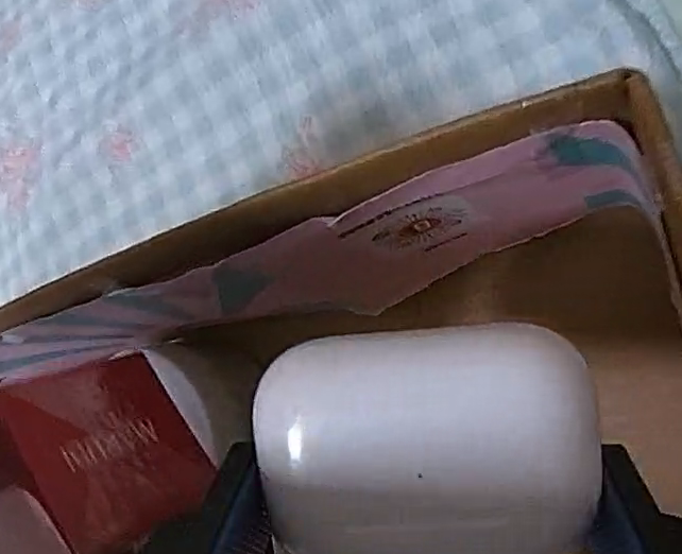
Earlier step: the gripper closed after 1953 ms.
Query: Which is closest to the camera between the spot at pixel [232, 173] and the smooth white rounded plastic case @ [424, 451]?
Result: the smooth white rounded plastic case @ [424, 451]
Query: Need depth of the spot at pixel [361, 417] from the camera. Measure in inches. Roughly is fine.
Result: 4 inches
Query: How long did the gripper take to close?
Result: 1953 ms
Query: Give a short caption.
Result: Gripper holding a white object over a box
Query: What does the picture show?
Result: A gripper holds a smooth white rounded object over an open brown box with a red item and pink patterned paper inside, on a checked floral cloth.
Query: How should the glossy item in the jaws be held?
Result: Gently but firmly, it may slip
